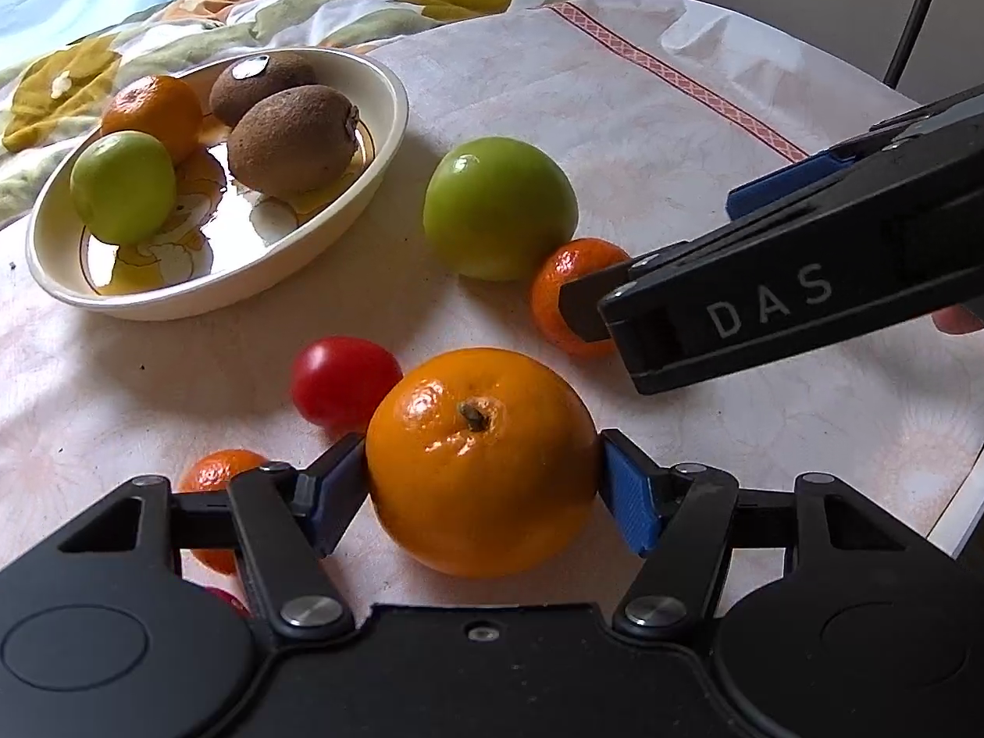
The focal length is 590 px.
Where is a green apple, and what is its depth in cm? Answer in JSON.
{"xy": [499, 205], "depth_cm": 19.7}
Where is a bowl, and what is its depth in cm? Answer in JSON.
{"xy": [229, 240], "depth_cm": 24.2}
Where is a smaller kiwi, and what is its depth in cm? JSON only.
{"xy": [247, 81], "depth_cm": 26.8}
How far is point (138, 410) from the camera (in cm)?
19.4
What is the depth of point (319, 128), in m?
0.231
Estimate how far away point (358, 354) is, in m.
0.182
